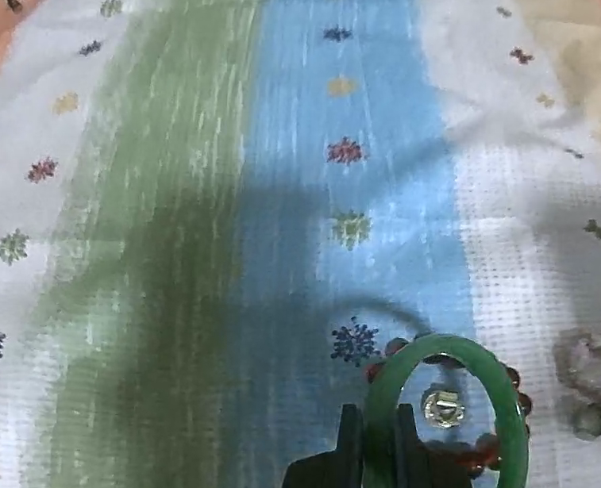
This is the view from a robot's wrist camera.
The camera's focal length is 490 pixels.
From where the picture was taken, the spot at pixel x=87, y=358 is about 8.4 inches away.
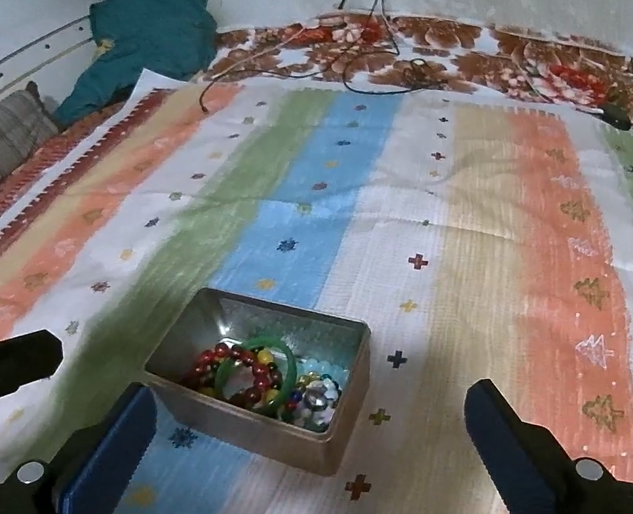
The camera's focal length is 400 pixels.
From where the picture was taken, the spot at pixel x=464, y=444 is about 10.2 inches away.
